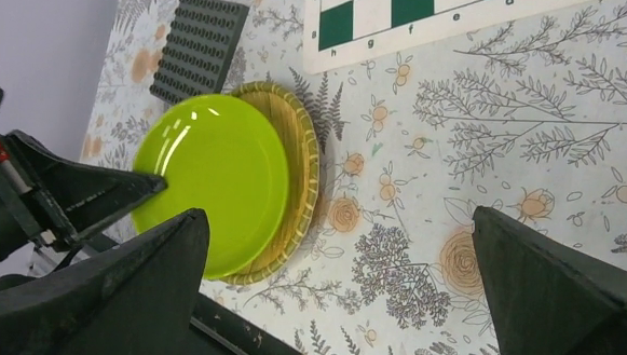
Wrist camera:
Question: Please give distance of the spot at pixel column 8, row 56 from the spot at pixel column 256, row 248. (Unit: centimeters) Answer in a sentence.
Answer: Taking depth into account, the spot at pixel column 8, row 56 and the spot at pixel column 256, row 248 are 56.8 centimetres apart.

Question: Work out how far the spot at pixel column 189, row 51 is from the spot at pixel column 624, row 204. (Unit: centimeters) Answer in a sentence.
Answer: The estimated distance from the spot at pixel column 624, row 204 to the spot at pixel column 189, row 51 is 44.8 centimetres.

Question: What distance separates the spot at pixel column 219, row 175 from the camera? (Unit: centimeters) Answer in a sentence.
Answer: The spot at pixel column 219, row 175 has a depth from the camera of 41.4 centimetres.

Question: which of the spot at pixel column 256, row 248 and the spot at pixel column 189, row 51 does the camera see from farther away
Answer in a sentence.
Answer: Comparing how far the spot at pixel column 256, row 248 and the spot at pixel column 189, row 51 are from the camera, the farther is the spot at pixel column 189, row 51.

Question: I need the actual distance from the spot at pixel column 219, row 175 to the spot at pixel column 322, row 178, not the on-screen one. (Unit: centimeters) Answer in a sentence.
Answer: Measured in 3D, the distance from the spot at pixel column 219, row 175 to the spot at pixel column 322, row 178 is 9.4 centimetres.

Question: i need the depth for the spot at pixel column 8, row 56
(Unit: centimeters) Answer in a sentence.
Answer: The distance between the lens and the spot at pixel column 8, row 56 is 70.1 centimetres.

Question: From this vantage point, how far off is the spot at pixel column 322, row 178? (Unit: centimeters) Answer in a sentence.
Answer: The distance between the lens and the spot at pixel column 322, row 178 is 38.3 centimetres.

